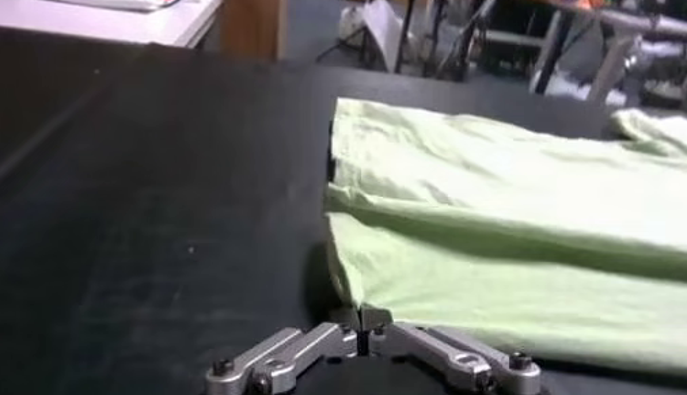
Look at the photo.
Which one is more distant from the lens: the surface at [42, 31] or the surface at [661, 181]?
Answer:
The surface at [42, 31] lies farther out.
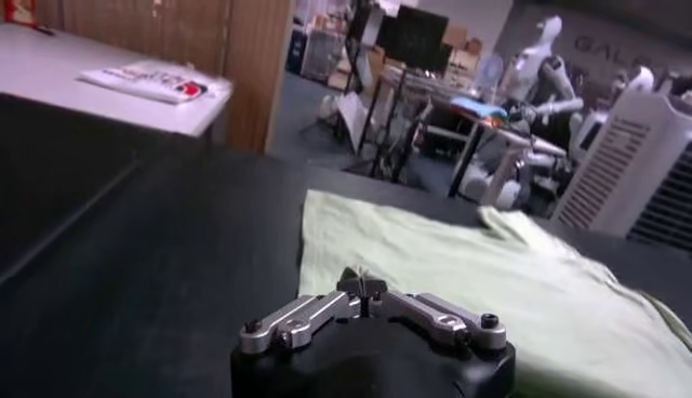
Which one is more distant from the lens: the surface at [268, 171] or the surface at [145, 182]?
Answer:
The surface at [268, 171] lies farther out.
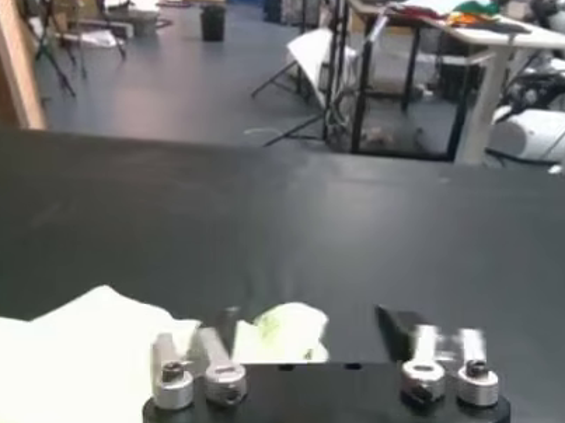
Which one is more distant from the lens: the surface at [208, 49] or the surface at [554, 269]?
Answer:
The surface at [208, 49] lies farther out.
